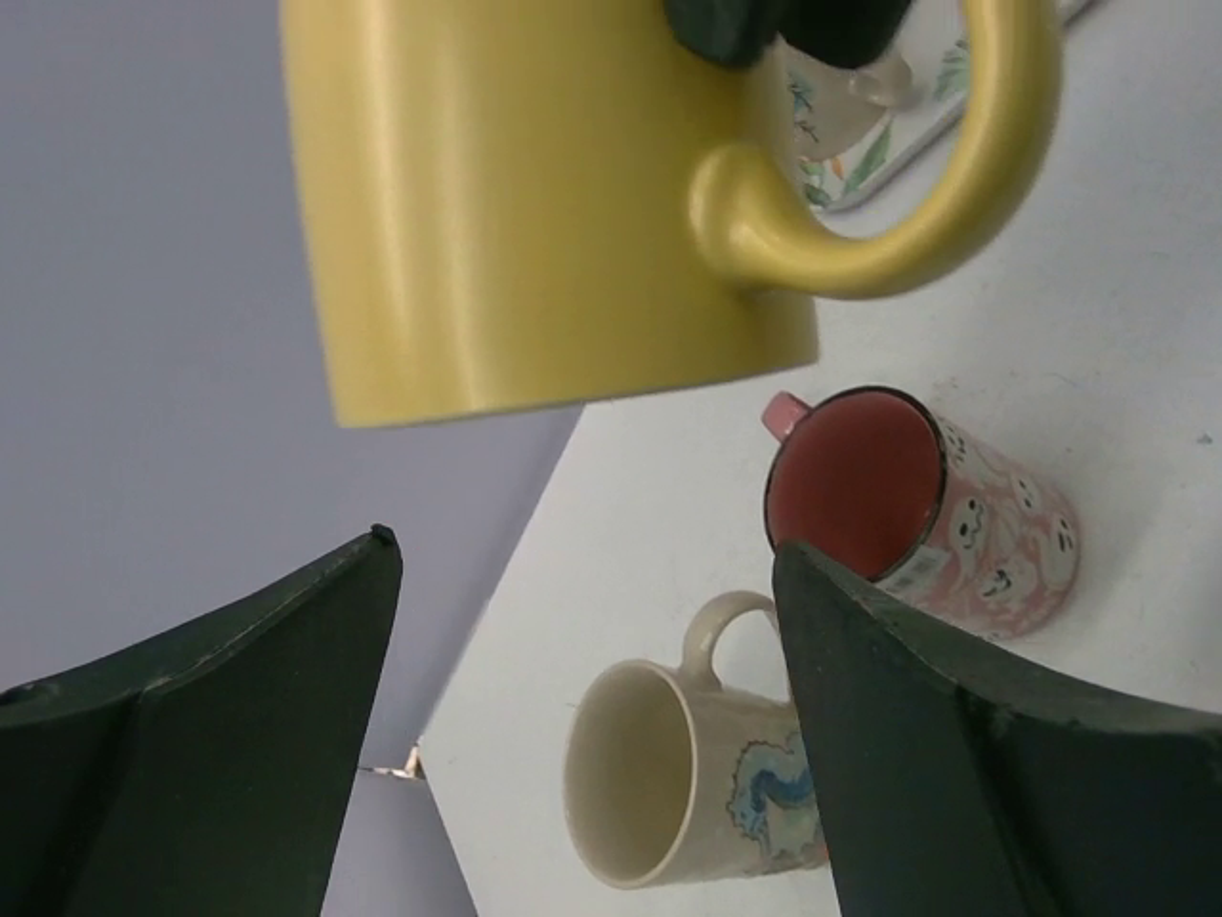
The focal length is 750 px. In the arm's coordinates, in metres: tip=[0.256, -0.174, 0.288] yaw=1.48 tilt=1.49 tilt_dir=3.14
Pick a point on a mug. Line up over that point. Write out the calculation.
Mug: at (867, 507)
Spot straight below the gripper: (1135, 750)
Error right in the image ≈ -0.043 m
Error up in the image ≈ 0.097 m
Image right, in the arm's axes = (cos(yaw), sin(yaw)) = (cos(1.48), sin(1.48)) = (0.091, 0.996)
Image up, in the arm's axes = (-sin(yaw), cos(yaw)) = (-0.996, 0.091)
Move = error right × image right + error up × image up = -0.043 × (0.091, 0.996) + 0.097 × (-0.996, 0.091) = (-0.101, -0.034) m
New position = tip + move = (0.256, -0.174) + (-0.101, -0.034) = (0.155, -0.208) m
Length of the move = √((-0.101)² + (-0.034)²) = 0.107 m
Lined up already (within 0.02 m)? 0.107 ≥ 0.02, so no
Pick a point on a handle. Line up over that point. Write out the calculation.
Handle: at (757, 230)
Spot straight below the gripper: (1135, 750)
Error right in the image ≈ 0.072 m (measured parallel to the ground, though from here the point appears left of the landing spot)
Error up in the image ≈ 0.007 m
Image right, in the arm's axes = (cos(yaw), sin(yaw)) = (cos(1.48), sin(1.48)) = (0.091, 0.996)
Image up, in the arm's axes = (-sin(yaw), cos(yaw)) = (-0.996, 0.091)
Move = error right × image right + error up × image up = 0.072 × (0.091, 0.996) + 0.007 × (-0.996, 0.091) = (0.000, 0.072) m
New position = tip + move = (0.256, -0.174) + (0.000, 0.072) = (0.256, -0.102) m
Length of the move = √(0.000² + 0.072²) = 0.072 m
Lined up already (within 0.02 m)? 0.072 ≥ 0.02, so no
